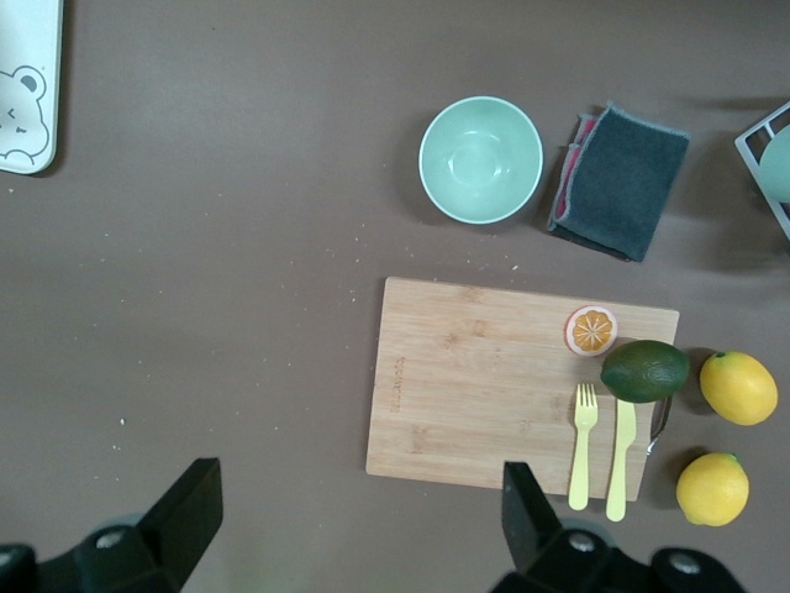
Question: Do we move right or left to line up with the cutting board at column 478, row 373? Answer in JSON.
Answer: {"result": "right"}

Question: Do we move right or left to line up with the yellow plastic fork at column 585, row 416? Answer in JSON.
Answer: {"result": "right"}

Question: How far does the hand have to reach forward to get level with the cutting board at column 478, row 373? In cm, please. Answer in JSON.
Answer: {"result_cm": 37.0}

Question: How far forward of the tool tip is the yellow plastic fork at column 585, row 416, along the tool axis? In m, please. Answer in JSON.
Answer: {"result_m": 0.358}

